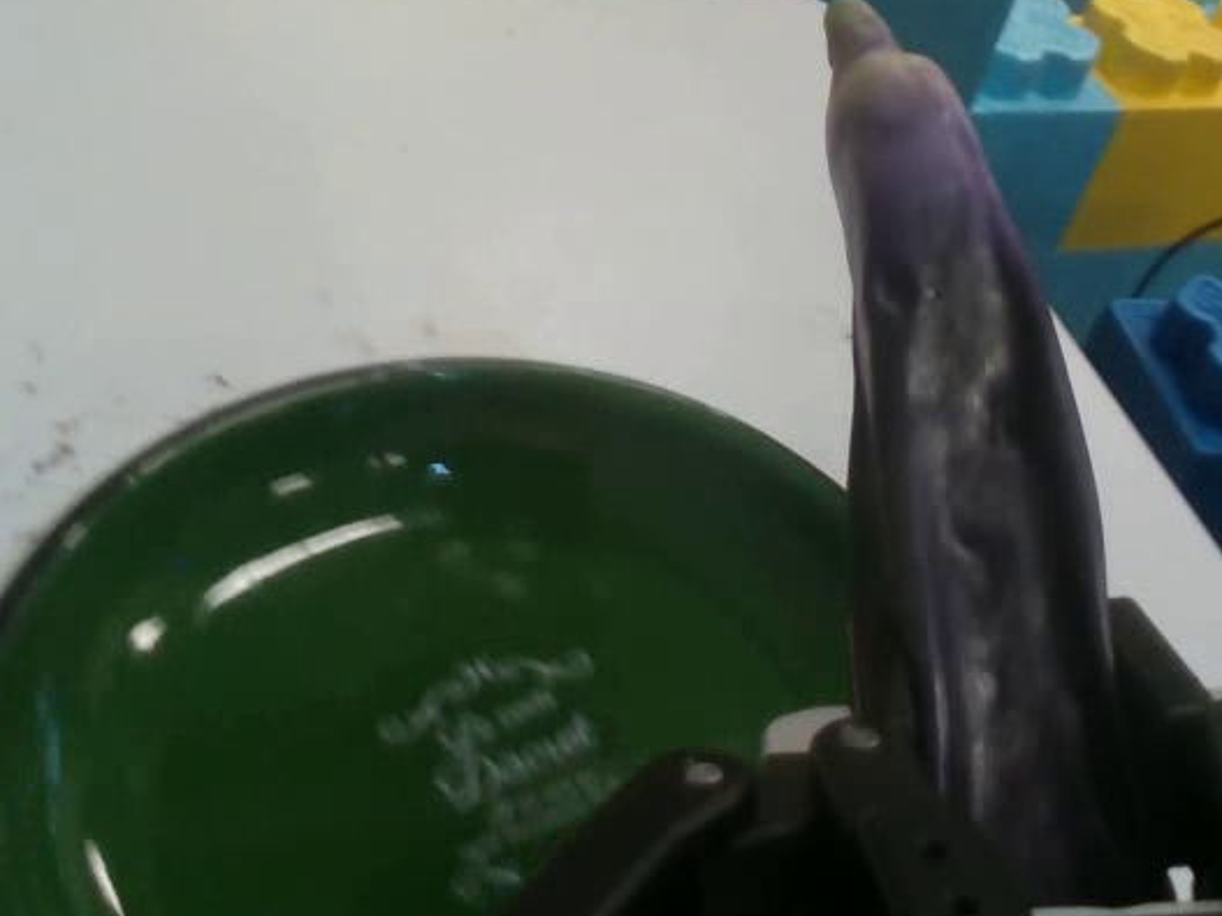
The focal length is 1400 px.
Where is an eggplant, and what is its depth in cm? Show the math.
Pixel: (982, 601)
Opposite edges: (852, 466), (1081, 436)
Span in pixels = sqrt((1081 - 852)^2 + (466 - 436)^2) = 231 px
Physical span: about 2.9 cm
Depth = focal length * physical span / span in pixels = 1400 * 2.9 / 231 = 17.6 cm
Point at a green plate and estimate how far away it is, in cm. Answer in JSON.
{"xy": [353, 645], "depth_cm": 34.1}
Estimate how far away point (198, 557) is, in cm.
33.5
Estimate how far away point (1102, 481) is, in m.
0.458
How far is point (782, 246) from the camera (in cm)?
50.8
